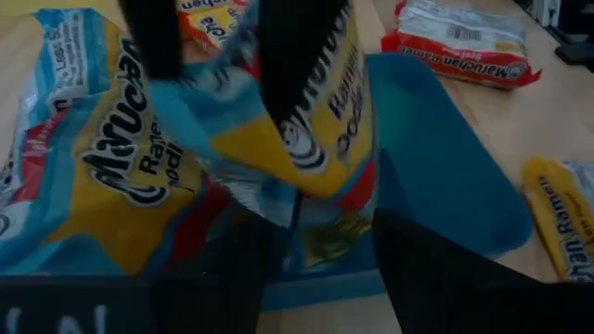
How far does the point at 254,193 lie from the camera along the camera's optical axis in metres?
0.08

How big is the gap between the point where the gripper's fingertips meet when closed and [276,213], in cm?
3.1

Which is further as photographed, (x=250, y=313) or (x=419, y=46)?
(x=419, y=46)

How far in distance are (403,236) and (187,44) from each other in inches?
11.39

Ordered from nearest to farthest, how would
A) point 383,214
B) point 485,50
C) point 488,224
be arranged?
point 383,214
point 488,224
point 485,50

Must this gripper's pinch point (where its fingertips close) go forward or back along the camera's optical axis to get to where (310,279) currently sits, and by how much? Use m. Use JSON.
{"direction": "forward", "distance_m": 0.020}

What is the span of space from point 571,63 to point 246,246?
401mm

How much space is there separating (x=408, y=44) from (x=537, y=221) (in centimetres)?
18.0

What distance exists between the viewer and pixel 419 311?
75 millimetres

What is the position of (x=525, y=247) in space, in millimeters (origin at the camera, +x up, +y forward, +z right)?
(-47, 182, 139)

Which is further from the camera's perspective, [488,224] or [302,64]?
[488,224]

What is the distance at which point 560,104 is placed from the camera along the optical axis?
0.887 ft

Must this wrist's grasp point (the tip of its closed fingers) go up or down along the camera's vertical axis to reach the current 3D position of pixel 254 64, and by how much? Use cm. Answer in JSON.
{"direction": "up", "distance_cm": 4.3}

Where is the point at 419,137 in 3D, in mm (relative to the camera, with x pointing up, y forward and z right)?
(24, 225, 90)

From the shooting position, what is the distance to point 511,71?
260 mm

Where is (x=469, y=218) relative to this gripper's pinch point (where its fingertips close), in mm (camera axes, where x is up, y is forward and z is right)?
(-11, 77, 96)

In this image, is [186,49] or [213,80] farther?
[186,49]

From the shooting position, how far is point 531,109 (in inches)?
10.41

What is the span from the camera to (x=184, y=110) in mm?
64

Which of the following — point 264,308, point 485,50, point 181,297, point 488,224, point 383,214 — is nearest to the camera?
point 181,297

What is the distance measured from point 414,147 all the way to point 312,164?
0.16 metres

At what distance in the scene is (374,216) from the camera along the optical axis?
0.10m

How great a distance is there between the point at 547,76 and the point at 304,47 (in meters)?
0.34

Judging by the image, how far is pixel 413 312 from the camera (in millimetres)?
77

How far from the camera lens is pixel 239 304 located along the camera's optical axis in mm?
66

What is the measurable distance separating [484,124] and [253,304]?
0.816 feet

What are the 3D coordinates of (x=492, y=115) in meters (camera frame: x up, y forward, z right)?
(0.047, 0.256, 0.166)
